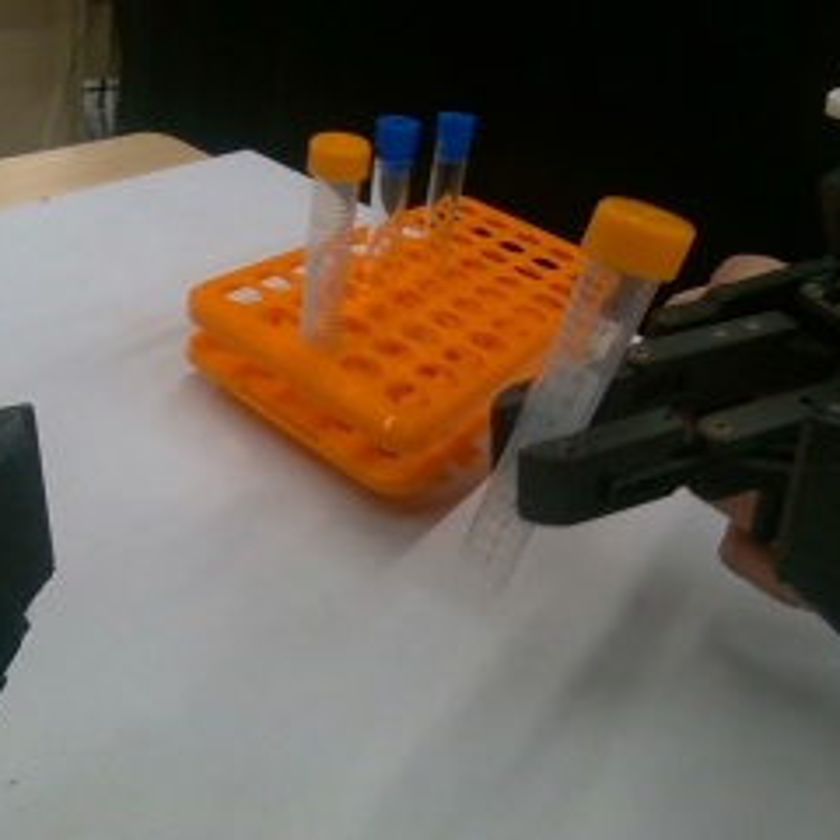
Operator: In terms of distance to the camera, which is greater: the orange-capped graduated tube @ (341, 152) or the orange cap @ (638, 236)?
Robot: The orange-capped graduated tube
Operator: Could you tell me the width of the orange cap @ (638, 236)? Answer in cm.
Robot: ~2.0 centimetres
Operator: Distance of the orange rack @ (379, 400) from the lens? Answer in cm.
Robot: ~28.8 centimetres
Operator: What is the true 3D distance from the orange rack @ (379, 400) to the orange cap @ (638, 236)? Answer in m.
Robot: ~0.145 metres
